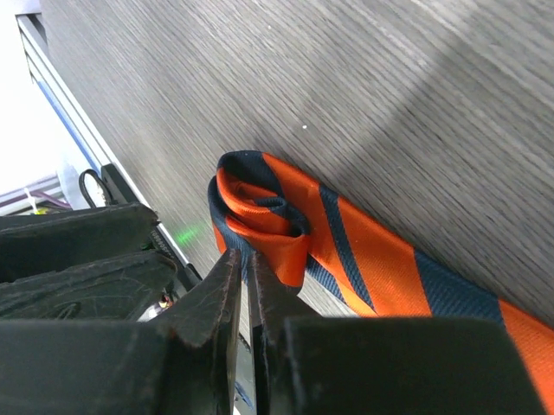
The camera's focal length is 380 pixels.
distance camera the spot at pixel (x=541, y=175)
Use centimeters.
9.0cm

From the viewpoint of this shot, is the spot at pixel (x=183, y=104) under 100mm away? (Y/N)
N

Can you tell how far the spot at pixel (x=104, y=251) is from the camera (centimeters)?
16.2cm

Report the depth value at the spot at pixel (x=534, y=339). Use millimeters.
101mm

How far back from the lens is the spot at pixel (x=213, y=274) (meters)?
0.111m

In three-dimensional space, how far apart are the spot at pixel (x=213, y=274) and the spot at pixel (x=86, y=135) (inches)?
12.7in

